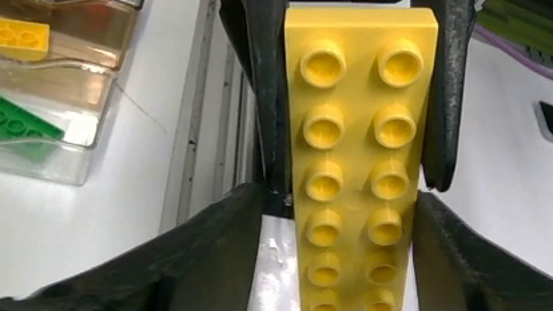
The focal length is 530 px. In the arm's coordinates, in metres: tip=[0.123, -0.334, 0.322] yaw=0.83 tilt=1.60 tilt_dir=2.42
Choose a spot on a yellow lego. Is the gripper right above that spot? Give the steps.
Yellow lego: pixel (358, 63)
Going straight down, the gripper lands at: (332, 200)
Error right in the image ≈ -0.016 m, after correcting for the viewing angle (in raw pixels, the point is right of the landing spot)
Error up in the image ≈ -0.001 m
Image right, in the arm's axes = (cos(yaw), sin(yaw)) = (cos(0.83), sin(0.83)) = (0.675, 0.738)
Image up, in the arm's axes = (-sin(yaw), cos(yaw)) = (-0.738, 0.675)
Move = error right · image right + error up · image up = -0.016 · (0.675, 0.738) + (-0.001) · (-0.738, 0.675) = (-0.010, -0.012) m
Target = tip + move = (0.123, -0.334) + (-0.010, -0.012) = (0.113, -0.346) m
Length of the move = √((-0.010)² + (-0.012)²) = 0.016 m
Lined up (within 0.02 m)? 0.016 < 0.02, so yes
